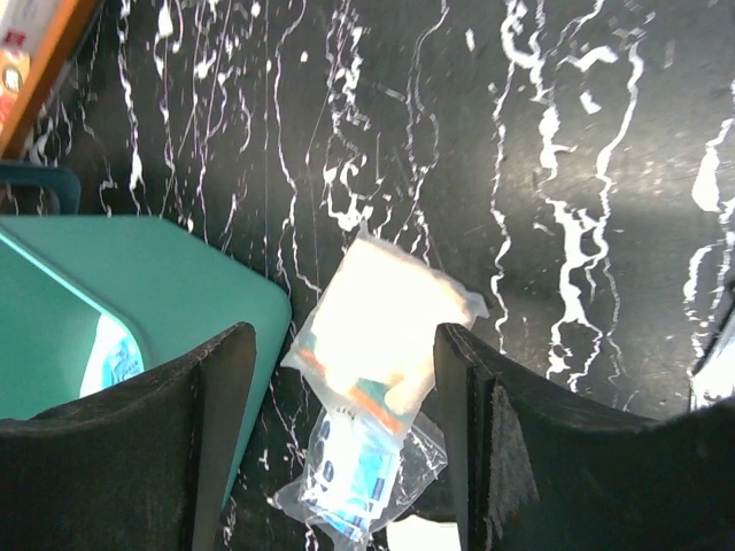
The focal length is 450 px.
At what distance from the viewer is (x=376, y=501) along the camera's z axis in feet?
0.95

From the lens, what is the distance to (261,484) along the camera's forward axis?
13.57 inches

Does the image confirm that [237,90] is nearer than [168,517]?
No

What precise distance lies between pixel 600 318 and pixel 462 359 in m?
0.15

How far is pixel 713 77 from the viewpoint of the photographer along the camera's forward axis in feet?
0.64

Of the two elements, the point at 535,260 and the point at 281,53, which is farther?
the point at 281,53

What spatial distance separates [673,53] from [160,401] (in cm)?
24.3

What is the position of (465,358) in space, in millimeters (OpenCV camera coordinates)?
(23, 19, 107)

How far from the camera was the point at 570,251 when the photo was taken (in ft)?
0.75

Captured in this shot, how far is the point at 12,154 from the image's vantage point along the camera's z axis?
39.2cm

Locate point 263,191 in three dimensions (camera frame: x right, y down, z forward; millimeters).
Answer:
(-70, -59, 303)

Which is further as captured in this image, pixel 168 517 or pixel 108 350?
pixel 108 350

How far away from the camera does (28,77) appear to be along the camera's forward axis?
1.127ft

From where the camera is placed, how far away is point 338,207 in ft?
0.92

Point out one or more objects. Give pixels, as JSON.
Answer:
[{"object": "overlapping blue-printed clear sachet", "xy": [360, 471]}]

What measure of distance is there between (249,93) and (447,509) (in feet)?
0.97

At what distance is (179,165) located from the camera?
0.33 metres

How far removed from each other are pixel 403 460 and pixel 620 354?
14.3 cm
